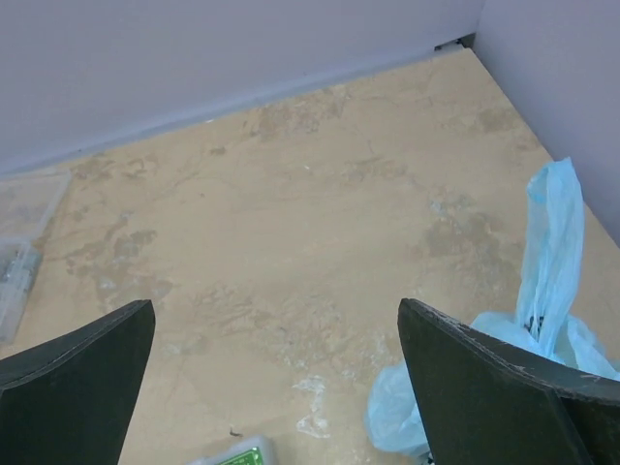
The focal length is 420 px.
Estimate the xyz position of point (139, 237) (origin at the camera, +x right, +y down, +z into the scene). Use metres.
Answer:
(-0.225, 0.007, 0.539)

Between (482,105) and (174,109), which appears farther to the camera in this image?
(174,109)

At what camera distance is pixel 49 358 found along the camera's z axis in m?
0.086

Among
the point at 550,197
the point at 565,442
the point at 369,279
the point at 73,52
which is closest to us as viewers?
the point at 565,442

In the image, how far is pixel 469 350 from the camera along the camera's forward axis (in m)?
0.095

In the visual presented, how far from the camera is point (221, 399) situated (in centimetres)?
42.2

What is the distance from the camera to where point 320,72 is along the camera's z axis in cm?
65.6

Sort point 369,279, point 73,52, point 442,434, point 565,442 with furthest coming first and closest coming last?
point 73,52 → point 369,279 → point 442,434 → point 565,442

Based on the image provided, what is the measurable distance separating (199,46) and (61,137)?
26.9cm

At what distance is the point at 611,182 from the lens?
47.2 cm

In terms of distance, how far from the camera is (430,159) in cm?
54.8

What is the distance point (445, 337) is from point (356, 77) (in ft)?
2.006

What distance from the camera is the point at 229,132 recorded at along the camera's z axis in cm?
62.0

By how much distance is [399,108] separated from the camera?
60.0cm

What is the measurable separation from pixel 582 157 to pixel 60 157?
0.732 metres

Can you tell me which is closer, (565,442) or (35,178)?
(565,442)

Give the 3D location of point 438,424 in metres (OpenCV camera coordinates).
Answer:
(0.033, 0.050, 0.111)

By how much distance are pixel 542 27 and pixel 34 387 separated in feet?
2.010

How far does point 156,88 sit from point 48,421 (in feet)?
2.024

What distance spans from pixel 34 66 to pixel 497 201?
0.616m

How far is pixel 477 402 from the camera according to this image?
0.300 ft

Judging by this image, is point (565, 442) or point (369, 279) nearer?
point (565, 442)

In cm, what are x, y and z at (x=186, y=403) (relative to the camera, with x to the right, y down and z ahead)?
(-12.8, 17.7, 42.3)
